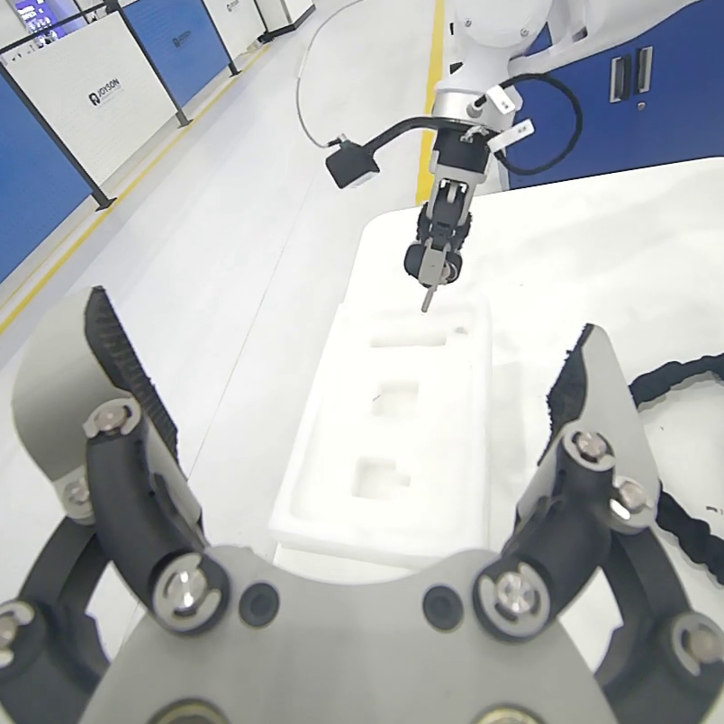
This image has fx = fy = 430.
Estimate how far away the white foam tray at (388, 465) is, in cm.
45.3
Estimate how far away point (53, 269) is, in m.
2.75
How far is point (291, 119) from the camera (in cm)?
327.0
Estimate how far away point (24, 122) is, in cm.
269.9
